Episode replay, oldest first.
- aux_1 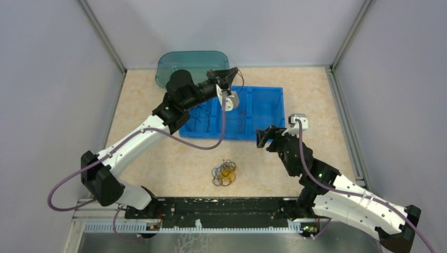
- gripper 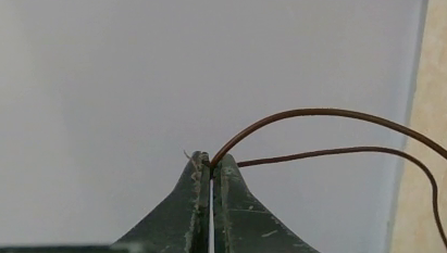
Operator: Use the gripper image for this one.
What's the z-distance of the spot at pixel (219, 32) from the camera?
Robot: approximately 634 millimeters
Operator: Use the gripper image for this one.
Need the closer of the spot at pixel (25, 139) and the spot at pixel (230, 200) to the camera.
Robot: the spot at pixel (230, 200)
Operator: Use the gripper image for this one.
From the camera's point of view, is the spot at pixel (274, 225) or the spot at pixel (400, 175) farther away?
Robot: the spot at pixel (400, 175)
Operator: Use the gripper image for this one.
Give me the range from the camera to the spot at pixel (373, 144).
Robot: approximately 694 millimeters
